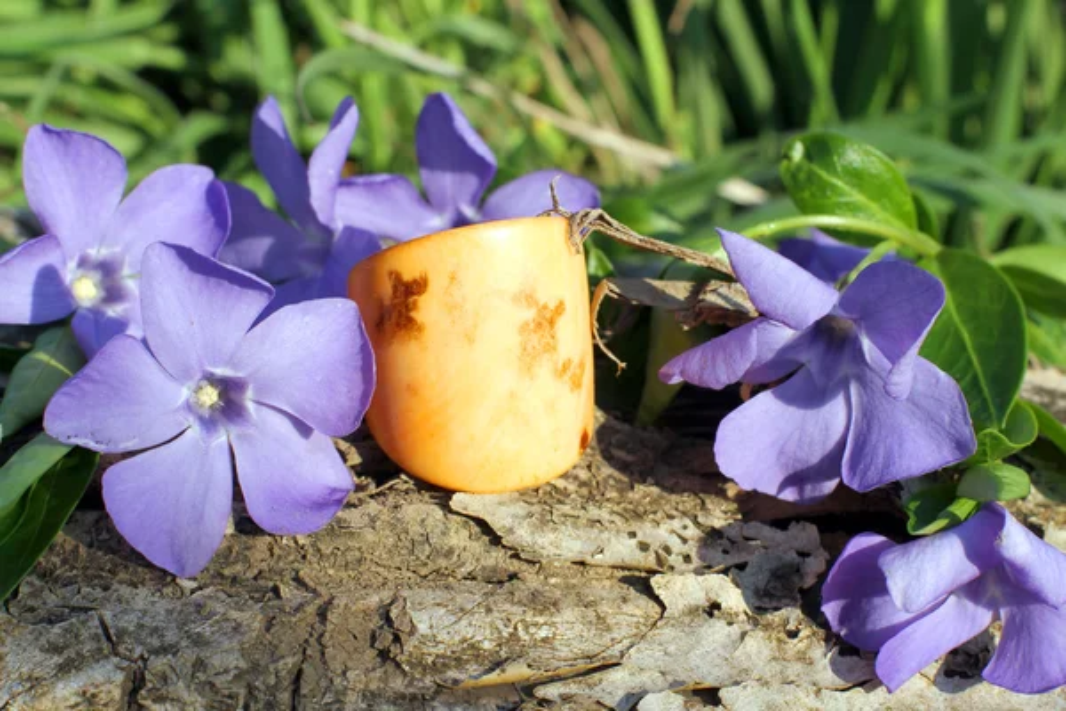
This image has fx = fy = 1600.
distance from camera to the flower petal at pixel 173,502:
0.145 metres
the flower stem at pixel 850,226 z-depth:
0.168 metres
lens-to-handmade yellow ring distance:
0.150 metres
